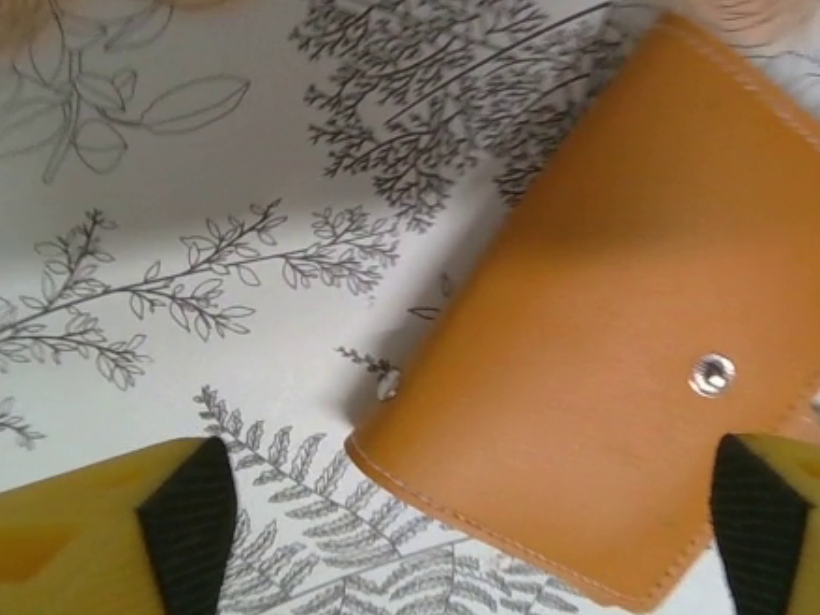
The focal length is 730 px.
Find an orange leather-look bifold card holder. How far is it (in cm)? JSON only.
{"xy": [699, 225], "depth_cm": 13.9}
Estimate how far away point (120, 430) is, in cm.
14.4
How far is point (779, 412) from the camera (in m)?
0.150
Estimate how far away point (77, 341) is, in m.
0.139
